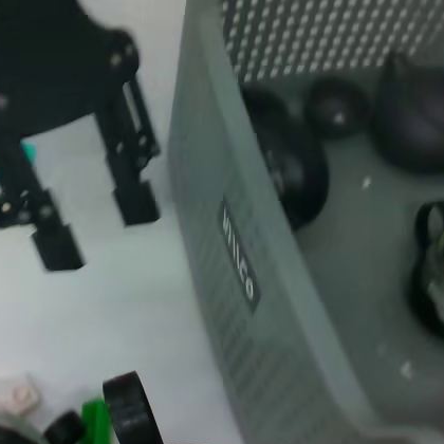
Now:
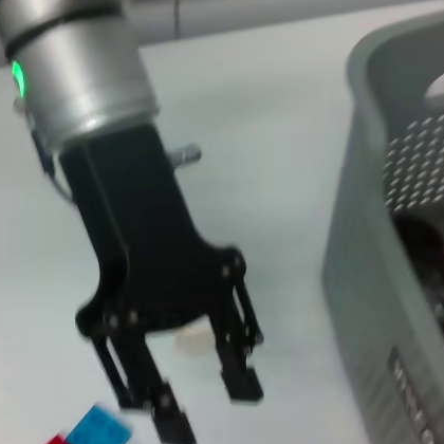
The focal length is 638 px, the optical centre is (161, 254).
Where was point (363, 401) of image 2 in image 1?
[200, 272]
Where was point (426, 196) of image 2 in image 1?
[276, 66]
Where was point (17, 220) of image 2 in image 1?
out of view
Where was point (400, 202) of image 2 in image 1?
[248, 70]
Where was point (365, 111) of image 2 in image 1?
out of view
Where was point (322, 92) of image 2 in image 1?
out of view
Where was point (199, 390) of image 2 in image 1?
[31, 269]
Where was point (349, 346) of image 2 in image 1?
[188, 216]
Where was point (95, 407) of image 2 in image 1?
out of view
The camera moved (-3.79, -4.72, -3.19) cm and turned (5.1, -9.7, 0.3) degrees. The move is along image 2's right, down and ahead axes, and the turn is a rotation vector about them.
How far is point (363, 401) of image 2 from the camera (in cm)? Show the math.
Same point in image 1: (200, 272)
Lens distortion: small
With the camera's turn undone = (200, 272) rotated by (-5.1, 9.7, -0.3) degrees = (312, 330)
Parallax in y = 330 - 401 = -71 px
Pixels from centre = 330 - 254 = 76 px
Depth = (focal length * move down - pixels from centre * move ahead) / parallax = (638 * (-4.72) - 76 * (-3.19)) / (-71) = (-3011.36 - (-242.44)) / (-71) = -2768.92 / (-71) = 39.0 cm
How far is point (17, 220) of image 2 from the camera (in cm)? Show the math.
Same point in image 1: out of view, so can't triangulate
Depth by eye: about 53.1 cm
